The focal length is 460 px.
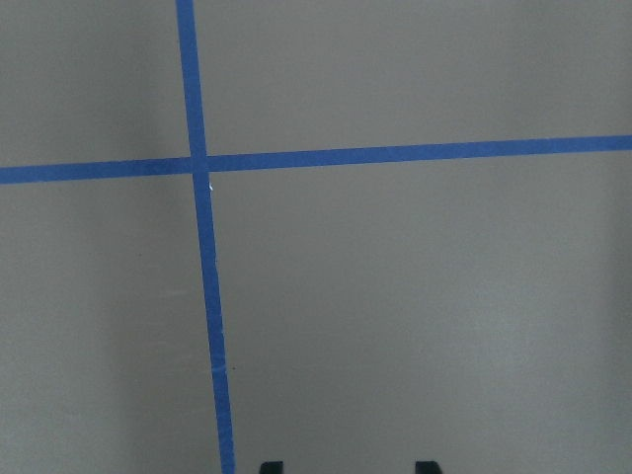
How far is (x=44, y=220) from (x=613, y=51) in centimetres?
38.4

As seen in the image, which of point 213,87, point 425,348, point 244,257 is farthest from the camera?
point 425,348

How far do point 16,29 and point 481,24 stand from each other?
281mm

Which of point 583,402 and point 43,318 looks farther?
point 583,402

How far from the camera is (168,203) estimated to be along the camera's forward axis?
0.957 ft

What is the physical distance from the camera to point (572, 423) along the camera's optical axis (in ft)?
1.138

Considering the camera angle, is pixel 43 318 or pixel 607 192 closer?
pixel 43 318

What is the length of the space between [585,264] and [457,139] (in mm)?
131

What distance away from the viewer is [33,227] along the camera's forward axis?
0.286 metres

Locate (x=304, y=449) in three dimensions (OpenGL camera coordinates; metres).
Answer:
(-0.008, -0.152, -0.330)

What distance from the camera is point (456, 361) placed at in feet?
1.081

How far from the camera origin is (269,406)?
32.2cm

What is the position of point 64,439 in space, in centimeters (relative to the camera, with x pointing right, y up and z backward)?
(-17.2, -13.8, -31.3)

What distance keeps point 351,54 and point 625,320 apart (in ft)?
0.902

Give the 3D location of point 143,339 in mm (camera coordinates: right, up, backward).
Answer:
(-115, -67, -305)

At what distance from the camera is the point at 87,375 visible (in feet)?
1.005

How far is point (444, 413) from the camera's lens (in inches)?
13.22

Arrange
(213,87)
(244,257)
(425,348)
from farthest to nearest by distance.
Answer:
(425,348) > (244,257) > (213,87)

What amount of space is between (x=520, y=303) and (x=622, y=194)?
103mm

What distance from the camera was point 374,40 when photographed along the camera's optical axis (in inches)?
11.26

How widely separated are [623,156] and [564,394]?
17.7 centimetres

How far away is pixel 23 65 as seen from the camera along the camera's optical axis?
0.885 feet

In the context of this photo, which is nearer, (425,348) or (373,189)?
(373,189)
